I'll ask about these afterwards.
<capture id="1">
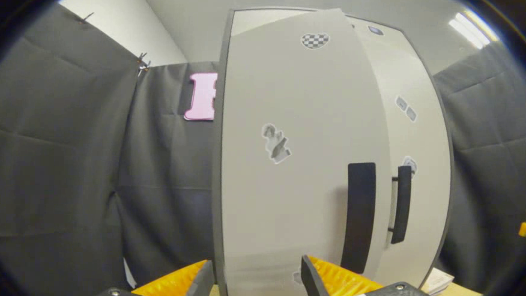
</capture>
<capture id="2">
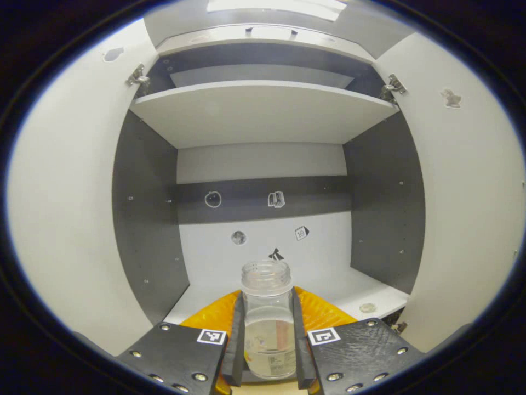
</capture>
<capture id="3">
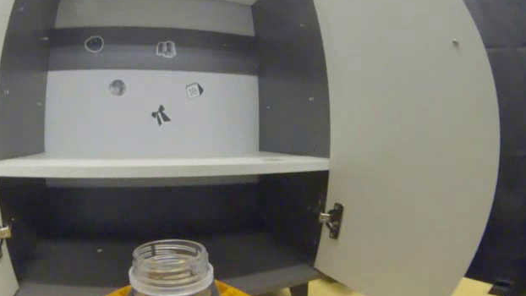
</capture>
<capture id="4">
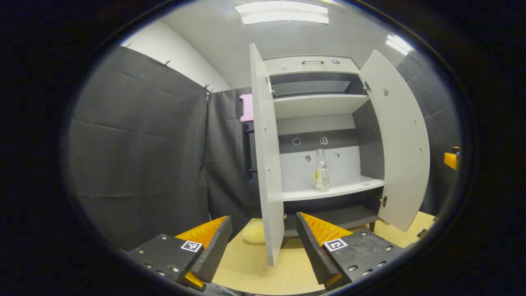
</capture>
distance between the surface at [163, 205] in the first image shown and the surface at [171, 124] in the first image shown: 437 mm
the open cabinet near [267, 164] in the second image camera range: 469 mm
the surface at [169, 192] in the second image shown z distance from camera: 389 mm
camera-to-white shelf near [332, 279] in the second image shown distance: 424 mm
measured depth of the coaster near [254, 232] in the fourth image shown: 536 mm
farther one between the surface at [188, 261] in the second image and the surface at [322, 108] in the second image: the surface at [188, 261] in the second image
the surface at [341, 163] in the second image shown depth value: 491 mm
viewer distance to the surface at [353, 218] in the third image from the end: 466 mm
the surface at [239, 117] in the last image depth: 1091 mm
